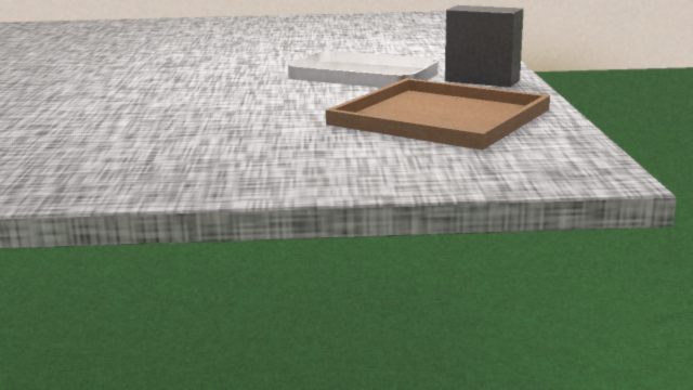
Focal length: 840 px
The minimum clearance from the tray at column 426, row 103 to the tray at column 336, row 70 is 0.014 m.
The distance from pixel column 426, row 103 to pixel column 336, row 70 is 0.170 m.
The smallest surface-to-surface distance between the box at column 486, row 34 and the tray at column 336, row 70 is 0.024 m.
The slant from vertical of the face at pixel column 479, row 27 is 0°.
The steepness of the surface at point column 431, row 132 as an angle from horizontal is 89°.
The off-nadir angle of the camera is 70°.
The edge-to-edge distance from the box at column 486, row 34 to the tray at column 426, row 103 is 0.071 m.
